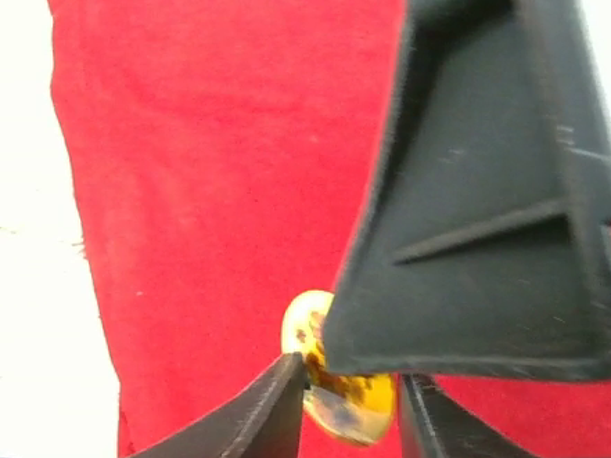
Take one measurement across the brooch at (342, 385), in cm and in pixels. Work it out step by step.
Actual span ≈ 4.4 cm
Opposite edges: (287, 308), (380, 439)
Span in pixels = √((380 − 287)² + (439 − 308)²) = 161 px
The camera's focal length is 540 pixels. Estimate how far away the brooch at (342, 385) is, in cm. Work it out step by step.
Distance = focal length × actual span / span in pixels = 540 × 4.4 / 161 = 14.8 cm
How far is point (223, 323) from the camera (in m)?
0.276
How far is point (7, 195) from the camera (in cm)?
31.6
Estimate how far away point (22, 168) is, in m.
0.318
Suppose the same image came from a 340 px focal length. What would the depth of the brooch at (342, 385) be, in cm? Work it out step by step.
Distance = focal length × actual span / span in pixels = 340 × 4.4 / 161 = 9.3 cm
